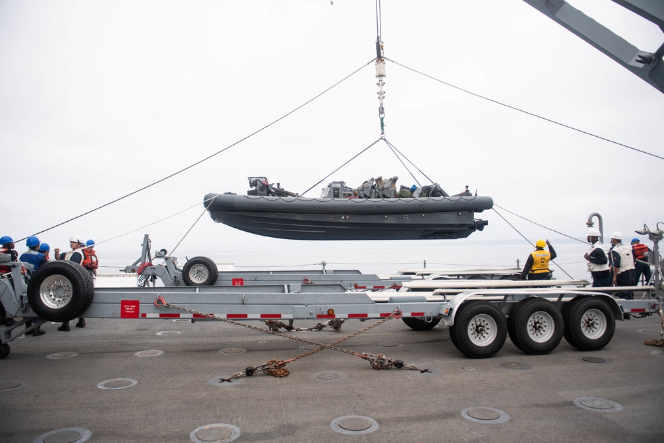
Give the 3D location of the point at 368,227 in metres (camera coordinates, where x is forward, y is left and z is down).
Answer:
(10.20, -0.90, 0.15)

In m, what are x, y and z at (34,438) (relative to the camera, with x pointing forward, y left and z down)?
(3.15, 2.25, 1.64)

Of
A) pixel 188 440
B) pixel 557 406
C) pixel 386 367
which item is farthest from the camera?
pixel 386 367

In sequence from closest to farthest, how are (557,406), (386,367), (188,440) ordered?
(188,440) < (557,406) < (386,367)

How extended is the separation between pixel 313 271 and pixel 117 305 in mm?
5004

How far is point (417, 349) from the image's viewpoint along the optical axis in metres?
5.98

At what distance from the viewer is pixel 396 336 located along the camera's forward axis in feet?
22.6

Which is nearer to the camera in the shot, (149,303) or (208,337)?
(149,303)

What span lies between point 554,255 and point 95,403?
27.0ft

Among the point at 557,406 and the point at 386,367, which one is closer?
the point at 557,406

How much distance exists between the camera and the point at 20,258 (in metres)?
6.50

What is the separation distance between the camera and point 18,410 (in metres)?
3.69

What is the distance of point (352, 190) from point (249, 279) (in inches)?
141

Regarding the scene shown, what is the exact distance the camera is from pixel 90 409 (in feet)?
12.2

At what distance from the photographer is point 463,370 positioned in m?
4.89

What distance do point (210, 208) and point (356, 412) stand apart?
7271 millimetres

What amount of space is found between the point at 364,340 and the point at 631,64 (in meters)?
4.99

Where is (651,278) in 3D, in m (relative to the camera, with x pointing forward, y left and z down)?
(6.80, -5.22, 0.93)

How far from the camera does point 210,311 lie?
5.41 meters

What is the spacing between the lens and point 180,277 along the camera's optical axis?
9.20 metres

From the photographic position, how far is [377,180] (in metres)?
10.7

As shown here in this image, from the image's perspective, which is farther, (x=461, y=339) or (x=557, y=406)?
(x=461, y=339)

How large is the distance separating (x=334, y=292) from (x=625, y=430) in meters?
3.55
